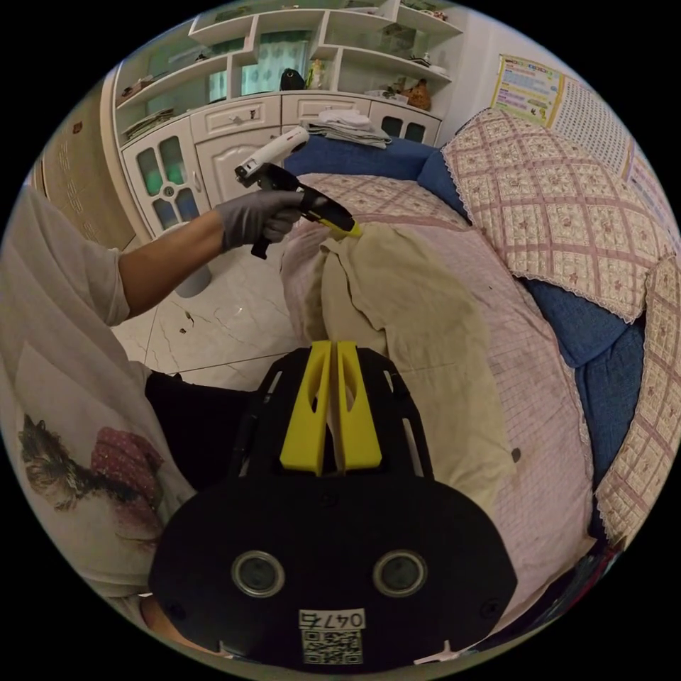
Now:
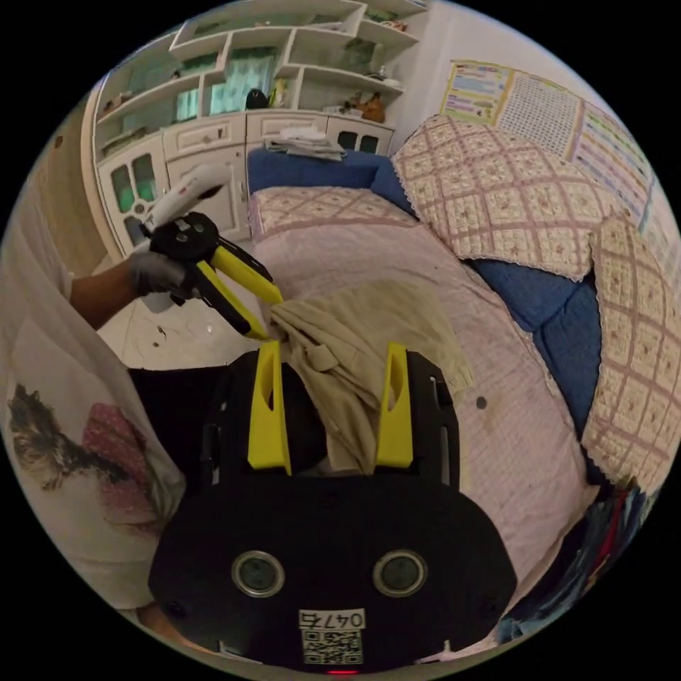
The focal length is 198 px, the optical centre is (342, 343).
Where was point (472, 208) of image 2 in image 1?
[532, 220]
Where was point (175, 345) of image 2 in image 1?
[202, 334]
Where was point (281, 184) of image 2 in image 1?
[321, 170]
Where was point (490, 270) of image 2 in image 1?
[545, 295]
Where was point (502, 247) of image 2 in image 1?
[561, 272]
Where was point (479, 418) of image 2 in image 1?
[509, 472]
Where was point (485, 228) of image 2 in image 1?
[545, 245]
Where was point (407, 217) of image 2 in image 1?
[458, 218]
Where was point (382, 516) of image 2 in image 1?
on the gripper
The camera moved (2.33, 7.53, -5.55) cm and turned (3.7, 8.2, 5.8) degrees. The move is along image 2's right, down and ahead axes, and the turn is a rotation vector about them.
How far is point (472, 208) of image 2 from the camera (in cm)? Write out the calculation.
Same point in image 1: (532, 220)
Lens distortion: too large to triangulate
Depth by eye ≈ 53.0 cm
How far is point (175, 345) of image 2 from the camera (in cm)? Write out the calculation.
Same point in image 1: (202, 334)
Lens distortion: too large to triangulate
Depth by eye ≈ 90.3 cm
